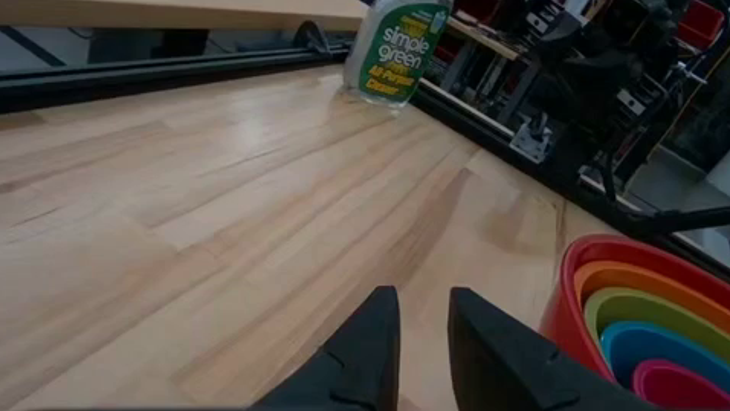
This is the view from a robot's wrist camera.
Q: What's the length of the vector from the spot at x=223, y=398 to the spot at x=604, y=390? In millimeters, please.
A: ~205 mm
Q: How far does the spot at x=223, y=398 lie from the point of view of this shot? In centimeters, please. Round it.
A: ~23 cm
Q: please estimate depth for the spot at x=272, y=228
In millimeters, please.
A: ~356 mm
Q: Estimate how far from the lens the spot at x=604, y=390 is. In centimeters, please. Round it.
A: ~6 cm
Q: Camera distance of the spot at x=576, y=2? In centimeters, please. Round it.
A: ~247 cm
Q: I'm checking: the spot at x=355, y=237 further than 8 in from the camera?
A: Yes
